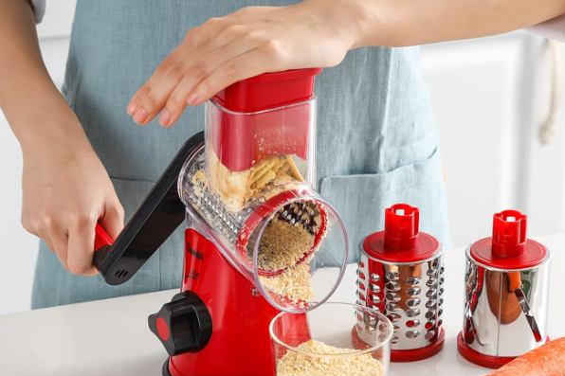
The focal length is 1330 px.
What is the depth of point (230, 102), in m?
0.845
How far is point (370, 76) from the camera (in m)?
1.167
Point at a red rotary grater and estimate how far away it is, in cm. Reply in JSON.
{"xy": [236, 231], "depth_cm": 87.5}
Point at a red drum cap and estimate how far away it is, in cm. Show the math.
Pixel: (509, 244)
Endpoints: (472, 243), (544, 245)
Size in pixels = sqrt((544 - 472)^2 + (245 - 243)^2) = 72 px
Actual size: about 5.4 cm
Distance = focal length * actual size / size in pixels = 1330 * 5.4 / 72 = 99.8 cm
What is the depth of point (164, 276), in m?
1.201
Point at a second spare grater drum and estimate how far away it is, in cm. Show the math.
Pixel: (505, 294)
Endpoints: (494, 367), (517, 212)
Size in pixels = sqrt((517 - 494)^2 + (367 - 212)^2) = 157 px
Actual size: about 11.9 cm
Distance = focal length * actual size / size in pixels = 1330 * 11.9 / 157 = 100.8 cm
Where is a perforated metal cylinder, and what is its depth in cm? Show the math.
Pixel: (405, 297)
Endpoints: (361, 243), (438, 342)
Size in pixels = sqrt((438 - 361)^2 + (342 - 243)^2) = 125 px
Actual size: about 9.6 cm
Distance = focal length * actual size / size in pixels = 1330 * 9.6 / 125 = 102.1 cm
